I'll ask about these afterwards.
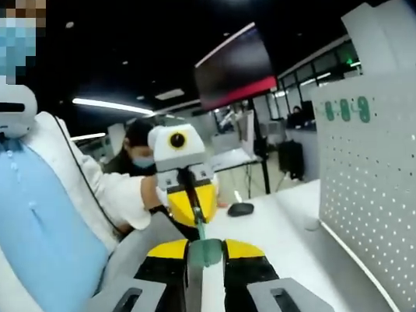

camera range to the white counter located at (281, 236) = 0.39 metres
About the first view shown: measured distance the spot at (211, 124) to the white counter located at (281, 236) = 4.92 metres
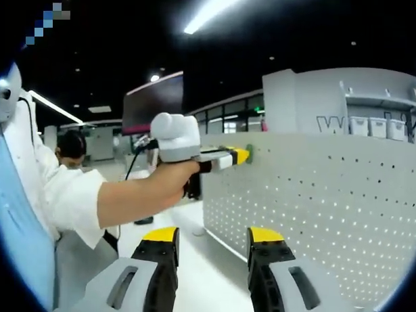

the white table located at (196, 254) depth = 0.38 metres
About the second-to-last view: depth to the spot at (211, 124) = 5.15 metres
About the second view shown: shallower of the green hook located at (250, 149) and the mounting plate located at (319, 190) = the mounting plate
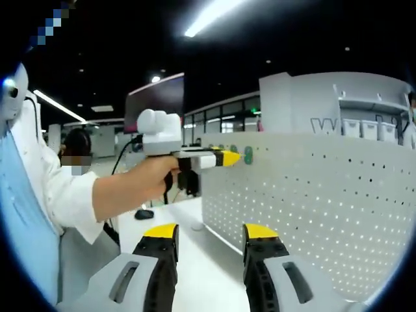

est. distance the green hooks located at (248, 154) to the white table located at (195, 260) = 0.35 metres
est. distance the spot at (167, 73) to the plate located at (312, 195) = 3.26 metres
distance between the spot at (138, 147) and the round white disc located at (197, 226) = 4.49 metres
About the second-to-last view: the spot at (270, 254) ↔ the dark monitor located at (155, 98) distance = 0.92 metres
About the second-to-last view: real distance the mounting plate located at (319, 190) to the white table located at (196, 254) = 0.39 metres
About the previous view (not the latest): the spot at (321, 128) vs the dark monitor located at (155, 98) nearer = the dark monitor located at (155, 98)
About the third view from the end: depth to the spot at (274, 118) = 4.76 metres
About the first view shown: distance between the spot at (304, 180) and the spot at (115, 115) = 5.36 metres
